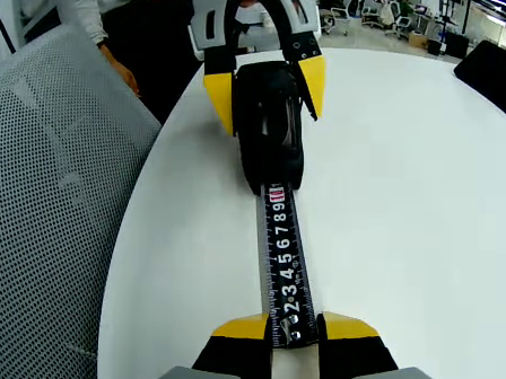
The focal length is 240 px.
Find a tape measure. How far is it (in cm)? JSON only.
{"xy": [293, 317], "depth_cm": 11.6}
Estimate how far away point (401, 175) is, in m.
0.192
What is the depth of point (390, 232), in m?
0.157
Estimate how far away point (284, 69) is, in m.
0.144
